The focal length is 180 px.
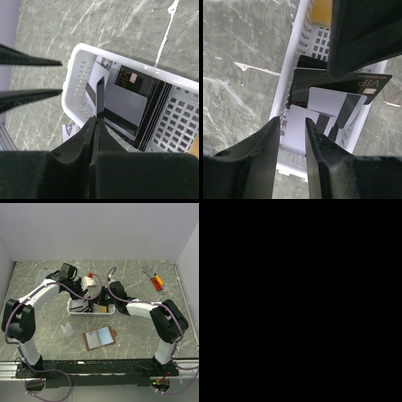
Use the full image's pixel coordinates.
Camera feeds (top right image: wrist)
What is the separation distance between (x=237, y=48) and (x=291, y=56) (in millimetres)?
96

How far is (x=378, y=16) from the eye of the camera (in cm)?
10.0

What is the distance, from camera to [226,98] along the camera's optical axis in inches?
10.42

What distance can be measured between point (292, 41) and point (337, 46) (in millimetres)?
94

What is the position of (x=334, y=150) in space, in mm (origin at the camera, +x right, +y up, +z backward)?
(15, -23, -81)

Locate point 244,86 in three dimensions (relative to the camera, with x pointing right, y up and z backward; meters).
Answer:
(-0.085, 0.018, -0.259)

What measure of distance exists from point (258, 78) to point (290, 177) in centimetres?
15.8

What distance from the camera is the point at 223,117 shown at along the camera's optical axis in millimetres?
270

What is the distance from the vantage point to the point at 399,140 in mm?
247

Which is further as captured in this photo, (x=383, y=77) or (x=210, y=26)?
(x=210, y=26)

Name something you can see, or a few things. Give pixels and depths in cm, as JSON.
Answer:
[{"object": "credit cards", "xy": [334, 103], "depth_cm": 19.3}, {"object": "white basket", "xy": [287, 66], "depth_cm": 20.4}]

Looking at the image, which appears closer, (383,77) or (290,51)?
(383,77)

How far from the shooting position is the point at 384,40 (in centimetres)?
11.3

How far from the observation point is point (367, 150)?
0.254m

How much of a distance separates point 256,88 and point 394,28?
19.6 centimetres

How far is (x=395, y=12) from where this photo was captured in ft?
0.316

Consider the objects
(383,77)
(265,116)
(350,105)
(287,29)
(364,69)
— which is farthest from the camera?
(265,116)

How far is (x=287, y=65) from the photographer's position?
0.670 feet
